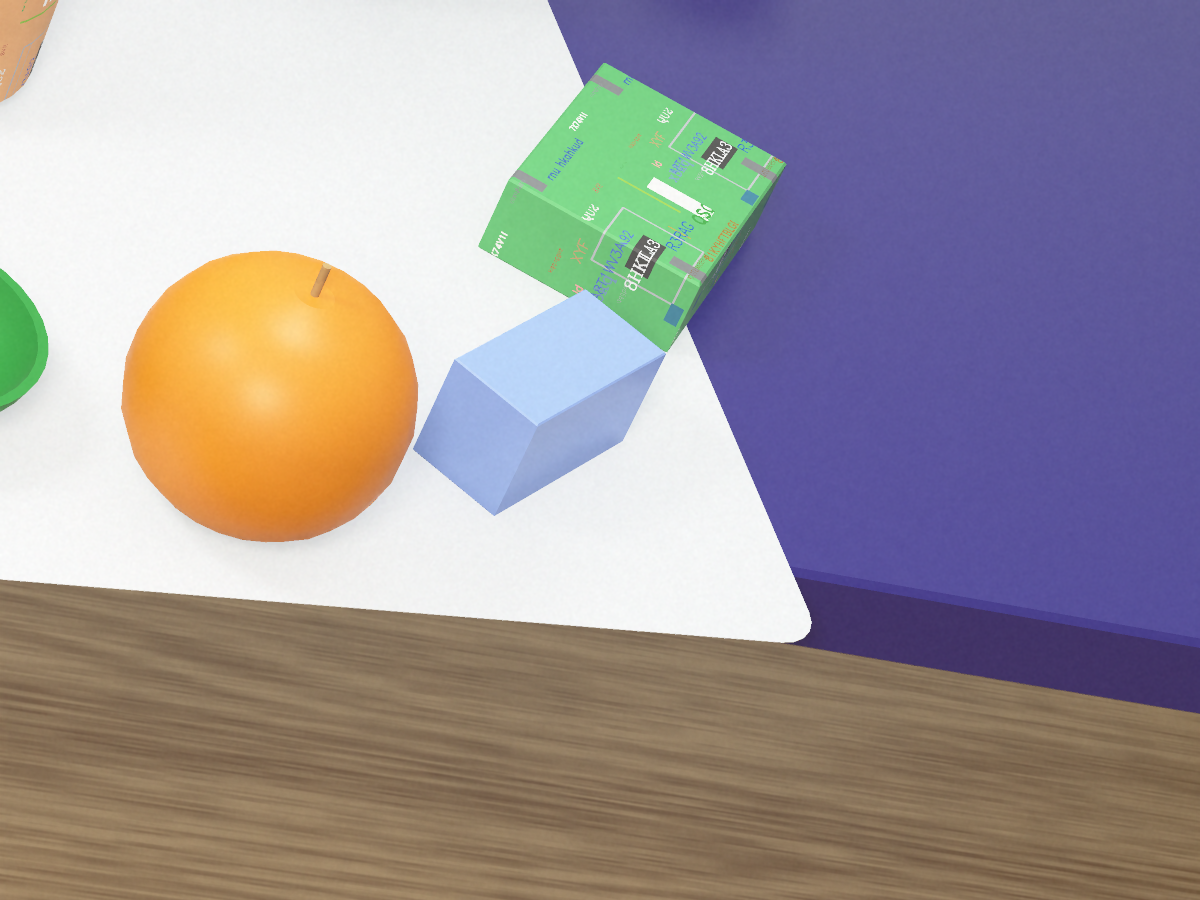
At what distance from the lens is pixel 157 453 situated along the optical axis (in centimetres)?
125.8

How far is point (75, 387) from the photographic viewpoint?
4.311 feet

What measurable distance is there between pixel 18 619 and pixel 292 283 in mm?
1072

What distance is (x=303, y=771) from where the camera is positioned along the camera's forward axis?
90.52 inches

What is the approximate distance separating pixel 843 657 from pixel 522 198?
1131 millimetres

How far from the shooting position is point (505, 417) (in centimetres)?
132.5

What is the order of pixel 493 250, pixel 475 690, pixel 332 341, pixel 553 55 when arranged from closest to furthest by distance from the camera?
pixel 332 341 → pixel 493 250 → pixel 553 55 → pixel 475 690

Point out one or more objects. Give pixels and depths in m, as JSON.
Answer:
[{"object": "block", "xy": [538, 401], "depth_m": 1.328}]

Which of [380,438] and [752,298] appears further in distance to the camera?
[752,298]

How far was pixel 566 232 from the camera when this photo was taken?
4.667ft

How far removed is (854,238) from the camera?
1.52 meters

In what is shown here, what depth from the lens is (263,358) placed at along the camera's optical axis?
1.24 metres

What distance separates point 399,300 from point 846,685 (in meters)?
1.14

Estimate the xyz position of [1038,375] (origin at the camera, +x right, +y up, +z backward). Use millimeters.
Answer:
(140, 24, -1500)

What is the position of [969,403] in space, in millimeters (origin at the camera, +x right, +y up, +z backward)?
(116, 15, -1473)

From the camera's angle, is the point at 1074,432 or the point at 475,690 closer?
the point at 1074,432

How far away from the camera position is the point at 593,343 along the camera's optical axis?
1359 millimetres

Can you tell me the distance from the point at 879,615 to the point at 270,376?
23.6cm
